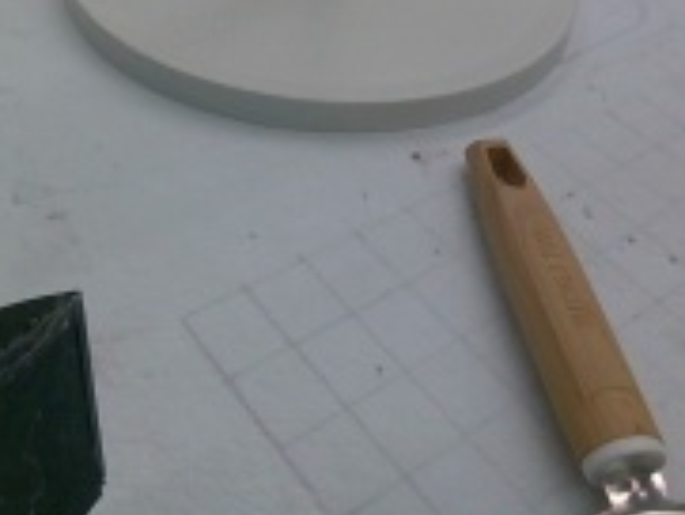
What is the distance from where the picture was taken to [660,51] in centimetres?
33.6

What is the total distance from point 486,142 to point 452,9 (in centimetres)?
8.5

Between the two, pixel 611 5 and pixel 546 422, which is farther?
pixel 611 5

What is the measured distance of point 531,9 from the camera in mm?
329

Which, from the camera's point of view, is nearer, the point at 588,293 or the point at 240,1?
the point at 588,293

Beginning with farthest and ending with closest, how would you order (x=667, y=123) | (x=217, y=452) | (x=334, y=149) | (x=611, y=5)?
(x=611, y=5) → (x=667, y=123) → (x=334, y=149) → (x=217, y=452)

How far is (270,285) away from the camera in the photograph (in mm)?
234

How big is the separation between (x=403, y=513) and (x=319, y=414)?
3.3 cm

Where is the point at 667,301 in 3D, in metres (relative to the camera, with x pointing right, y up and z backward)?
(0.098, -0.013, -0.239)

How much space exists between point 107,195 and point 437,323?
10.7 centimetres

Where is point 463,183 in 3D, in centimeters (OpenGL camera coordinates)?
(4.0, 2.4, -26.9)

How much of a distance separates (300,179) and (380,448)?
0.100 m

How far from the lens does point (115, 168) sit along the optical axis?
26.3 centimetres

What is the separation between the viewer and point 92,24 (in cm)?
30.1

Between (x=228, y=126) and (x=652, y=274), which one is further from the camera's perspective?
(x=228, y=126)

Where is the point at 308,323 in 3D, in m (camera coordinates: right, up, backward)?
(-0.009, -0.018, -0.225)

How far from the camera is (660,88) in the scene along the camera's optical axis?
0.315m

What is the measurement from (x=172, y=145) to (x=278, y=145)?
3.4 cm

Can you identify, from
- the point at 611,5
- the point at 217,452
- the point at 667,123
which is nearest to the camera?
the point at 217,452

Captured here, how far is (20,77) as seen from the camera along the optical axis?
29.1 cm

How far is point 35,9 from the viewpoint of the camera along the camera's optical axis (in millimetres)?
321

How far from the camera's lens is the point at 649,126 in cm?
29.8

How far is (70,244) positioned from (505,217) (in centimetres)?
12.5
